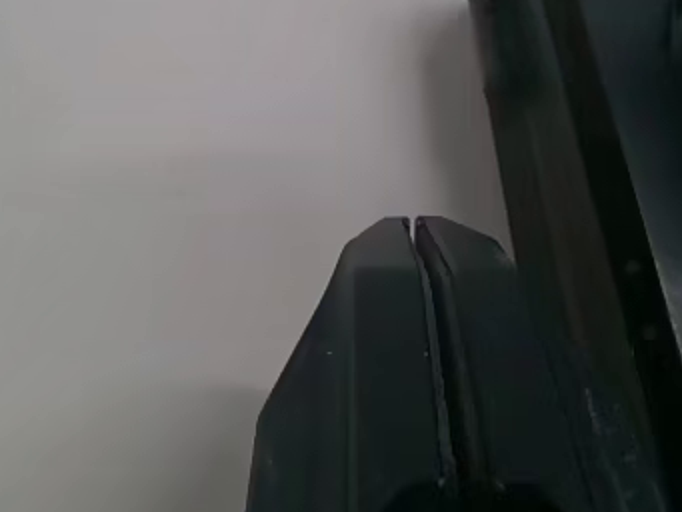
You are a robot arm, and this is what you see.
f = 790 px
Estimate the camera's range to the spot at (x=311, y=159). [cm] 13.5cm.
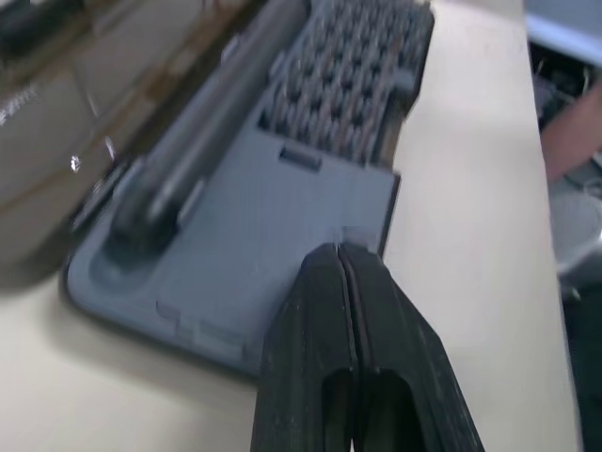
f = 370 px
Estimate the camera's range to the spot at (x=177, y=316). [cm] 9.0cm.
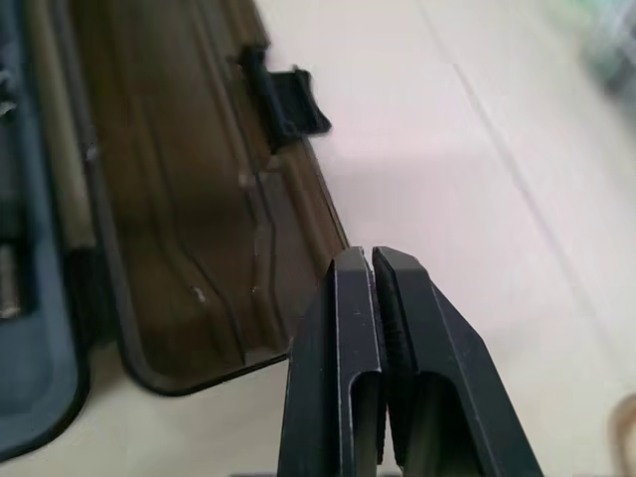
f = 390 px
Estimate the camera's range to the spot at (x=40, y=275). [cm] 9.9cm.
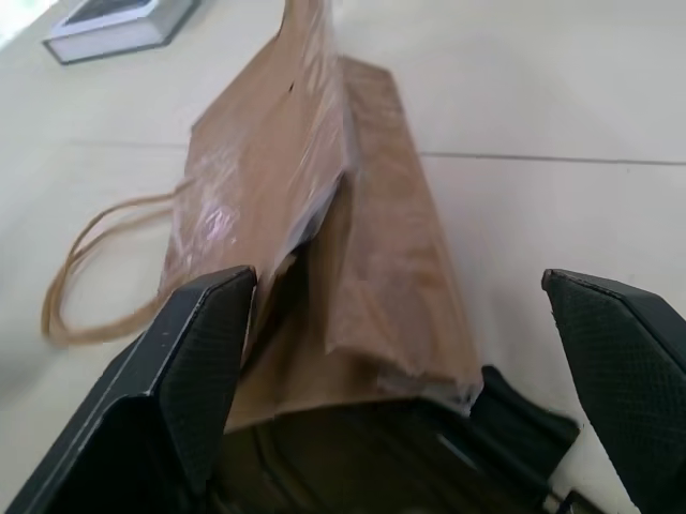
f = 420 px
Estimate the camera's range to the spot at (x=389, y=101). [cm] 20.2cm.
